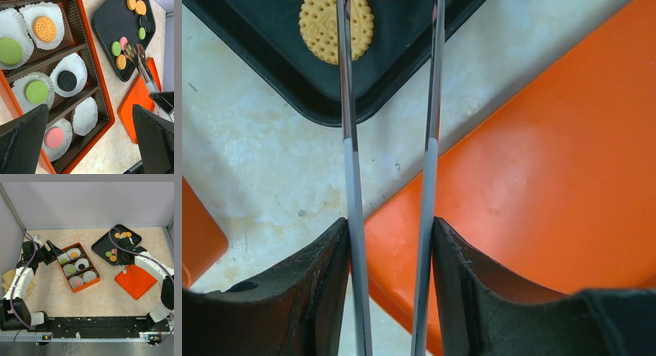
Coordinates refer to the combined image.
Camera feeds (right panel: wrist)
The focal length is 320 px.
distance from the surface at [462, 178] to the orange cookie at [317, 30] (millimetres) = 145
the orange cookie at [317, 30] distance to camera (millimetres) = 204
the surface at [488, 34] ↔ the surface at [369, 131] distance (millimetres) = 107
